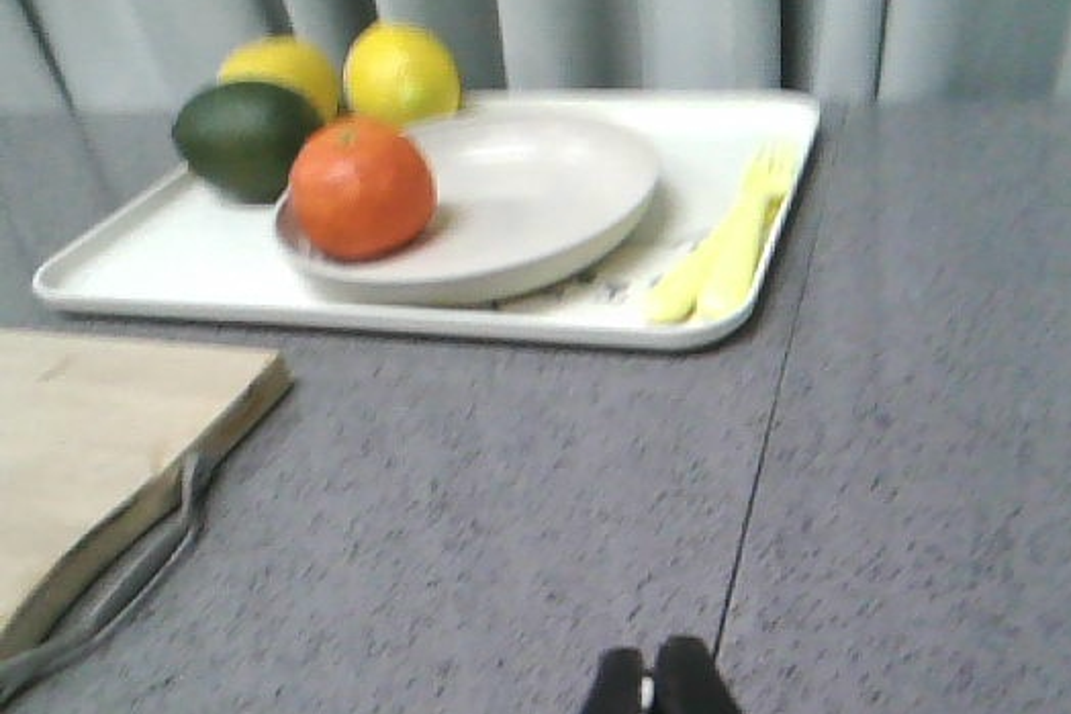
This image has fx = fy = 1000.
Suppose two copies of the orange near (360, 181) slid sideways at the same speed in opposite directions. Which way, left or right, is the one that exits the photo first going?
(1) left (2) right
(1) left
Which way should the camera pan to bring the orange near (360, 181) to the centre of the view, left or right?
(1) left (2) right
(1) left
